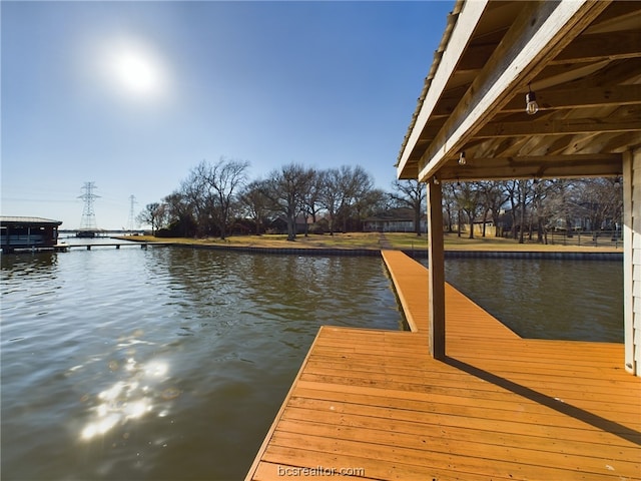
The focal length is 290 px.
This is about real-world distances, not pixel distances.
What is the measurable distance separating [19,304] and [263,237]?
2797 centimetres

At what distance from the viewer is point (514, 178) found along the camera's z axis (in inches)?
141

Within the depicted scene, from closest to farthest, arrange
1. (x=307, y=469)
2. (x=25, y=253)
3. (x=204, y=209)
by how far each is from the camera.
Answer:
1. (x=307, y=469)
2. (x=25, y=253)
3. (x=204, y=209)

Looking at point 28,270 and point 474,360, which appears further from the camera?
point 28,270

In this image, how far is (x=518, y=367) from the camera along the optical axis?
330cm

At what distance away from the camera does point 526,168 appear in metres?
3.53

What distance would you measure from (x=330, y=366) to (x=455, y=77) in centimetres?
301

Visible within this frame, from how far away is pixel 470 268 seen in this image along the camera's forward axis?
547 inches

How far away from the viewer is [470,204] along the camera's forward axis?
27891 millimetres

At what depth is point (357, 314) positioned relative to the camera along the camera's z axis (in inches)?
271

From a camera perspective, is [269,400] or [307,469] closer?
[307,469]

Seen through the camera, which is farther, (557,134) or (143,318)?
(143,318)

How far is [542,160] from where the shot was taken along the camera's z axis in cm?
342

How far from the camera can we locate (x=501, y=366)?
3.34m

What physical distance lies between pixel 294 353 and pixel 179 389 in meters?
1.76

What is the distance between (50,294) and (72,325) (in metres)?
4.35

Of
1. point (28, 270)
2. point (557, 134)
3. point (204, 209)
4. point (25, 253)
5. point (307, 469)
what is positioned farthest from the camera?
point (204, 209)

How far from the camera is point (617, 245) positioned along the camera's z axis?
19672mm

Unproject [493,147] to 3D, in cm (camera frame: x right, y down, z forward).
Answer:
(179, -96, 304)

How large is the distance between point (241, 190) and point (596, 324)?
35668mm

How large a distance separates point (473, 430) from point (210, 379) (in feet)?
10.7

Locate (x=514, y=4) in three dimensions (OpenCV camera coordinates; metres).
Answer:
(0.83, -1.01, 1.26)

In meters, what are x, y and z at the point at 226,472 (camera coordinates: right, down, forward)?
(-0.80, 1.99, 2.53)
